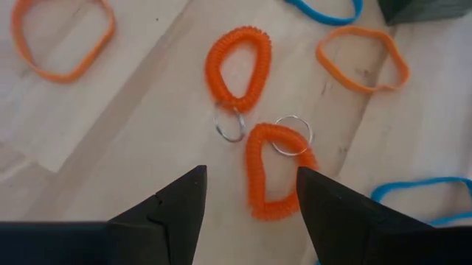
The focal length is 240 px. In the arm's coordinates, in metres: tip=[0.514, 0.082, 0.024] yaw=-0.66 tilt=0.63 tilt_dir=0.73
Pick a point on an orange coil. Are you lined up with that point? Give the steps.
Orange coil: at (246, 33)
Going straight down, the gripper lands at: (246, 178)
Offset right in the image ≈ 0.000 m
Offset up in the image ≈ 0.094 m
Image right, in the arm's axes = (cos(yaw), sin(yaw)) = (cos(-0.66), sin(-0.66)) = (0.790, -0.613)
Image up, in the arm's axes = (-sin(yaw), cos(yaw)) = (0.613, 0.790)
Move = offset right * image right + offset up * image up = 0.000 * (0.790, -0.613) + 0.094 * (0.613, 0.790) = (0.058, 0.074) m
Target = tip + move = (0.514, 0.082) + (0.058, 0.074) = (0.572, 0.156) m
Distance to move = sqrt(0.058^2 + 0.074^2) = 0.094 m
Lined up (within 0.02 m)? 0.094 >= 0.02, so no
